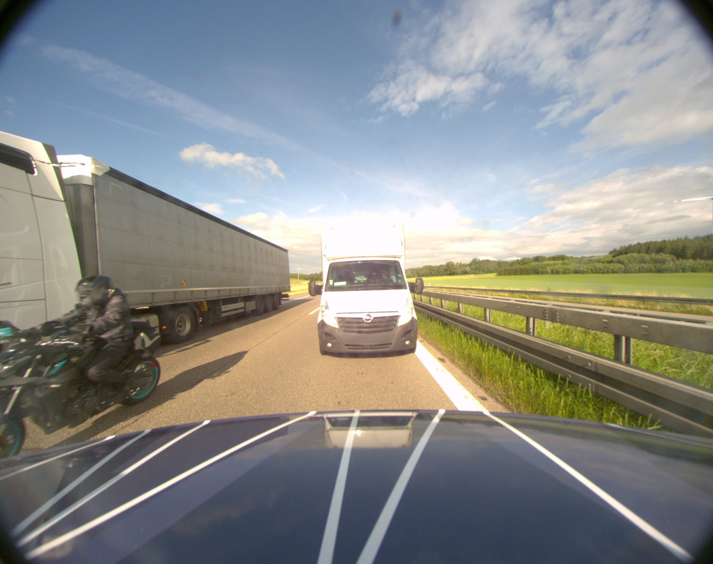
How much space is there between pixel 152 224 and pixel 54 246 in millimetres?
2066

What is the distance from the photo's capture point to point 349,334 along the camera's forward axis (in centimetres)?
455

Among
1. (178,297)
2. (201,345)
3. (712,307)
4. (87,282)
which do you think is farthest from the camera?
(712,307)

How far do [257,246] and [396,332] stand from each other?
398 inches

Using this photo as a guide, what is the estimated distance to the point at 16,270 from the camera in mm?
3587

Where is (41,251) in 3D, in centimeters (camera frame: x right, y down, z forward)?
(-494, -52, 391)

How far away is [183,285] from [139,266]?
1460 millimetres

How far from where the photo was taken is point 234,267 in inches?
389

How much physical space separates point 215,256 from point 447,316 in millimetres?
7773

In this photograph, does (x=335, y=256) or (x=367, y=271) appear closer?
(x=335, y=256)

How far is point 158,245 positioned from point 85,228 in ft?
5.23

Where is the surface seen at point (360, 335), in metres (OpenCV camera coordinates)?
(0.05, 0.95, 4.75)

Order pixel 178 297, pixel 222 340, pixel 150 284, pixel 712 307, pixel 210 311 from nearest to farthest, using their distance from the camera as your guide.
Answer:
pixel 150 284 < pixel 178 297 < pixel 222 340 < pixel 210 311 < pixel 712 307

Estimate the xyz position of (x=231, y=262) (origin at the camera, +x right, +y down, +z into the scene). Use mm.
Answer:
(-4872, -841, 9674)

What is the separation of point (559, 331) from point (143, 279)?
302 inches

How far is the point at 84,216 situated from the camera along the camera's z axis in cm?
454

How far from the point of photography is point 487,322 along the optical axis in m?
5.01

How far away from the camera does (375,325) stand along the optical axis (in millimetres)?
4766

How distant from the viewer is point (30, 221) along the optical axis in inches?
149

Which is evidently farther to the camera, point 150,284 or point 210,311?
point 210,311

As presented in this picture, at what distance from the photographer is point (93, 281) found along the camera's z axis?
4613mm

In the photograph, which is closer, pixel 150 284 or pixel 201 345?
pixel 150 284

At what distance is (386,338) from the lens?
466 cm
